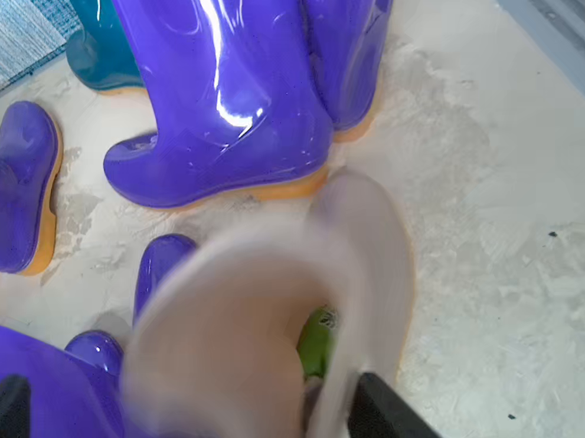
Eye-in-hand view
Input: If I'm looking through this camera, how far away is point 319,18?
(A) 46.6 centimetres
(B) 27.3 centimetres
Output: B
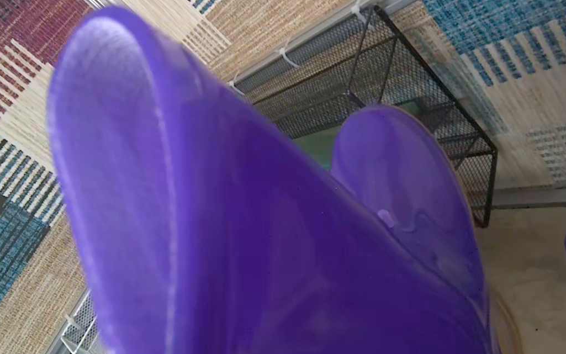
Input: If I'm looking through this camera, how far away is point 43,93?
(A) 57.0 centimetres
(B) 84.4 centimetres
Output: A
